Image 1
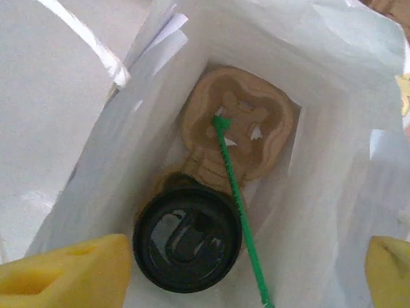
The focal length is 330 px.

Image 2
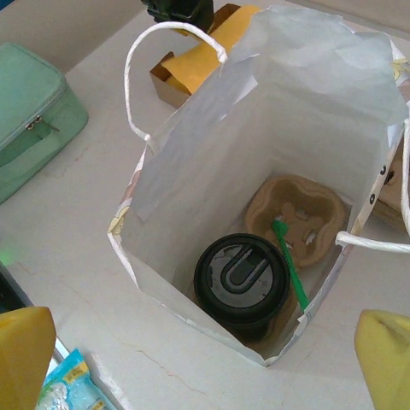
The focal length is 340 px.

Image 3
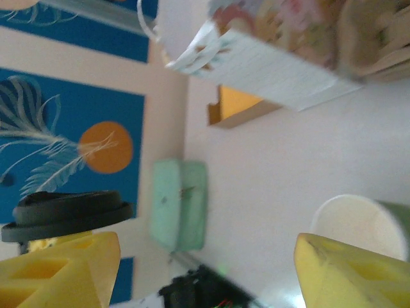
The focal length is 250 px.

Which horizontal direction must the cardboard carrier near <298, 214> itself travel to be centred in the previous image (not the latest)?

left

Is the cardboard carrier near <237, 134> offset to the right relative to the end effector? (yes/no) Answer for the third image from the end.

no

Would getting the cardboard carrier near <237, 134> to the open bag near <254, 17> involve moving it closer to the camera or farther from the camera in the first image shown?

closer

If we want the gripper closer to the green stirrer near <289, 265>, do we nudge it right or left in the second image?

right

